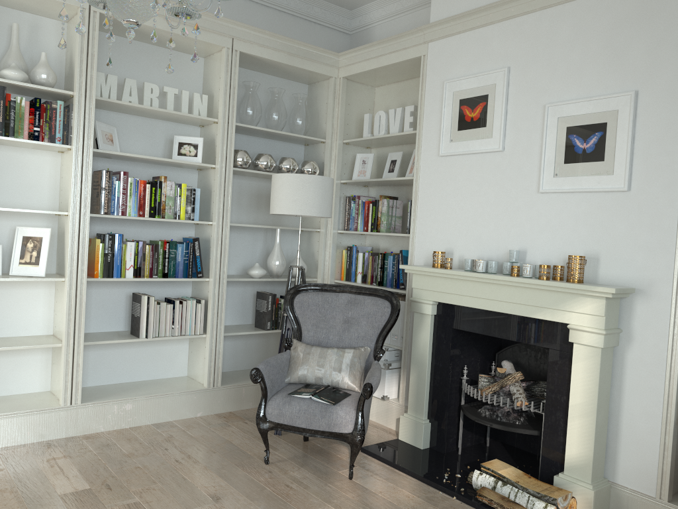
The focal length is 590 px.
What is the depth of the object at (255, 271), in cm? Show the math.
Edge pixels: (255, 263), (266, 274)
Actual span ≈ 11.7 cm
Span in the image = √((266 − 255)² + (274 − 263)²) = 16 px
Depth = focal length × actual span / span in the image = 590 × 11.7 / 16 = 431.4 cm
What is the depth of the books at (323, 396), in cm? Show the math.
Edge pixels: (289, 394), (350, 394)
Actual span ≈ 35.7 cm
Span in the image = 350 − 289 = 61 px
Depth = focal length × actual span / span in the image = 590 × 35.7 / 61 = 345.3 cm
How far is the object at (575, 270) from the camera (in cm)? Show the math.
Edge pixels: (576, 255), (576, 283)
Actual span ≈ 14.5 cm
Span in the image = 283 − 255 = 28 px
Depth = focal length × actual span / span in the image = 590 × 14.5 / 28 = 305.5 cm
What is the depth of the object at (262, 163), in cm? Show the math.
Edge pixels: (252, 163), (275, 163)
Actual span ≈ 17.7 cm
Span in the image = 275 − 252 = 23 px
Depth = focal length × actual span / span in the image = 590 × 17.7 / 23 = 454.0 cm
